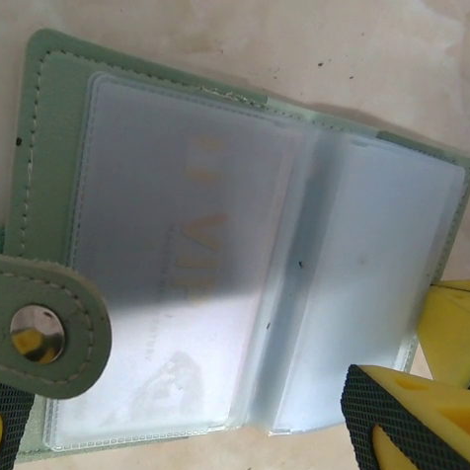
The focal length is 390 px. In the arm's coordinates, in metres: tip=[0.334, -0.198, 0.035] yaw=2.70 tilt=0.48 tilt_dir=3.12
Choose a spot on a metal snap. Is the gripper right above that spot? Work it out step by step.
Metal snap: pixel (34, 331)
Going straight down, the gripper lands at: (163, 350)
Error right in the image: about -0.034 m
Error up in the image: about 0.027 m
Image right, in the arm's axes = (cos(yaw), sin(yaw)) = (cos(2.70), sin(2.70)) = (-0.904, 0.427)
Image up, in the arm's axes = (-sin(yaw), cos(yaw)) = (-0.427, -0.904)
Move = error right * image right + error up * image up = -0.034 * (-0.904, 0.427) + 0.027 * (-0.427, -0.904) = (0.019, -0.039) m
Target = tip + move = (0.334, -0.198) + (0.019, -0.039) = (0.353, -0.237) m
Distance to move = sqrt(0.019^2 + (-0.039)^2) = 0.043 m
Lined up (within 0.02 m)? 0.043 >= 0.02, so no
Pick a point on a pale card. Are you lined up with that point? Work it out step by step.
Pale card: pixel (172, 267)
Going straight down, the gripper lands at: (163, 350)
Error right in the image: about 0.003 m
Error up in the image: about 0.024 m
Image right, in the arm's axes = (cos(yaw), sin(yaw)) = (cos(2.70), sin(2.70)) = (-0.904, 0.427)
Image up, in the arm's axes = (-sin(yaw), cos(yaw)) = (-0.427, -0.904)
Move = error right * image right + error up * image up = 0.003 * (-0.904, 0.427) + 0.024 * (-0.427, -0.904) = (-0.013, -0.020) m
Target = tip + move = (0.334, -0.198) + (-0.013, -0.020) = (0.321, -0.218) m
Distance to move = sqrt((-0.013)^2 + (-0.020)^2) = 0.024 m
Lined up (within 0.02 m)? 0.024 >= 0.02, so no
